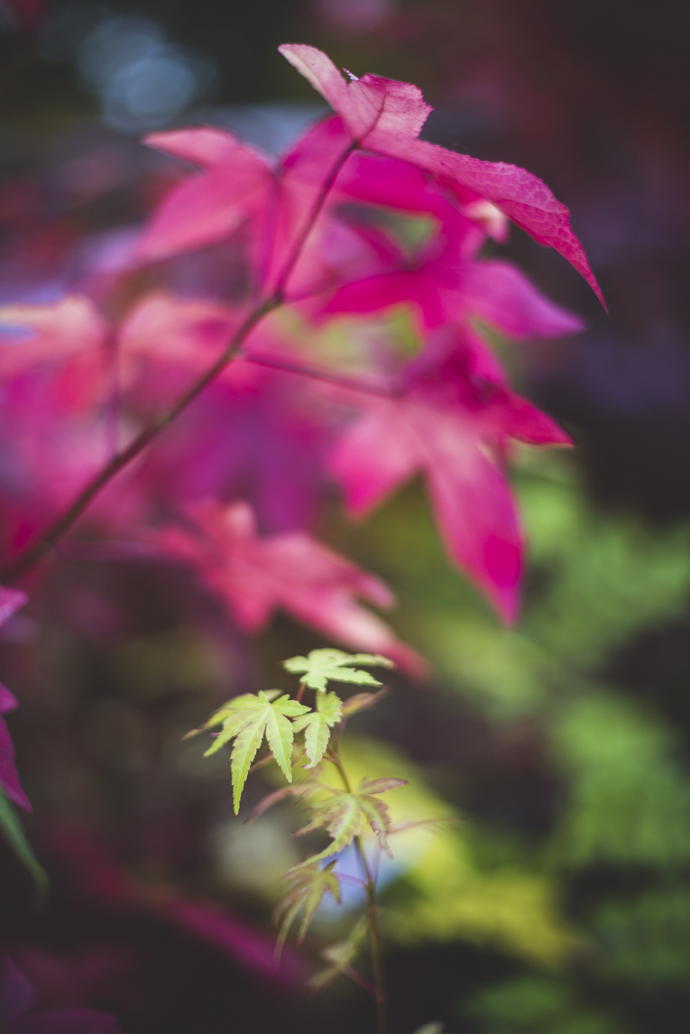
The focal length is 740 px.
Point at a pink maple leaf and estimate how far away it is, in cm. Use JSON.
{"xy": [400, 133], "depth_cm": 18.1}
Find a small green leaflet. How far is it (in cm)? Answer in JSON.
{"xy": [253, 731], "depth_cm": 15.5}
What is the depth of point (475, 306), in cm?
25.0
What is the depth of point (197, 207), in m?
0.266
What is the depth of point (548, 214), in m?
0.169
